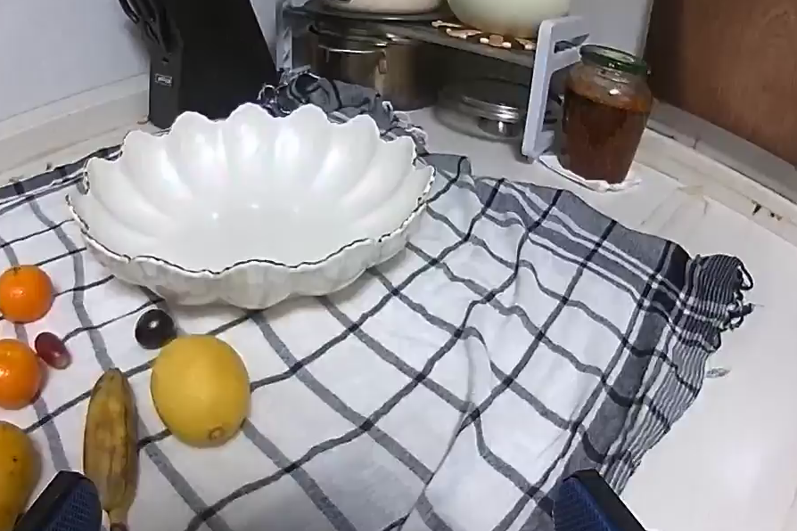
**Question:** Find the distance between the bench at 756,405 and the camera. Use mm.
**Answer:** 314

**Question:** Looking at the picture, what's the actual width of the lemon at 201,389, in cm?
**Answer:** 5

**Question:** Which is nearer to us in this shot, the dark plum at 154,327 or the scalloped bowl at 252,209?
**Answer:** dark plum

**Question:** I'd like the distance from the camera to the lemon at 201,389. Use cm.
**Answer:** 28

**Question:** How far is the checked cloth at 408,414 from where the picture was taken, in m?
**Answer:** 0.32

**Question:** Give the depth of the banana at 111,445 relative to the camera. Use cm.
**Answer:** 27

